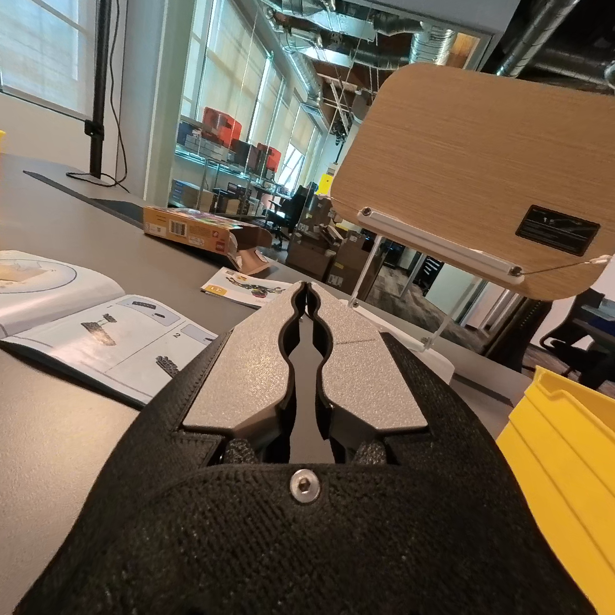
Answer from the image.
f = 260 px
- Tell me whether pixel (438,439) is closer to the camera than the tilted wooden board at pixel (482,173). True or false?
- true
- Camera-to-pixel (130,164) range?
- approx. 289.9 centimetres
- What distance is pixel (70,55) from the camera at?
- approx. 231.1 centimetres
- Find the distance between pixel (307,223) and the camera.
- approx. 400.8 centimetres
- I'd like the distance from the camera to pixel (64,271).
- approx. 24.9 centimetres
